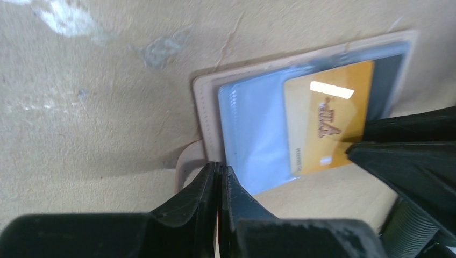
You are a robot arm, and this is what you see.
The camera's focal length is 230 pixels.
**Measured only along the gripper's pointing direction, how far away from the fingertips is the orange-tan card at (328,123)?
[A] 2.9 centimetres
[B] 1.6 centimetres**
[A]

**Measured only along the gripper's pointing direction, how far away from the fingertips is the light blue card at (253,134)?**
1.8 centimetres

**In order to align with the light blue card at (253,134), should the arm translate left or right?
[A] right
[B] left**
[A]

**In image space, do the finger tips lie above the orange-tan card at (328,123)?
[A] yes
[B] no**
[B]

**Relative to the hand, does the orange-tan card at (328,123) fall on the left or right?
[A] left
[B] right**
[B]

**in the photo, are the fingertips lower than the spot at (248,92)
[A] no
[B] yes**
[B]

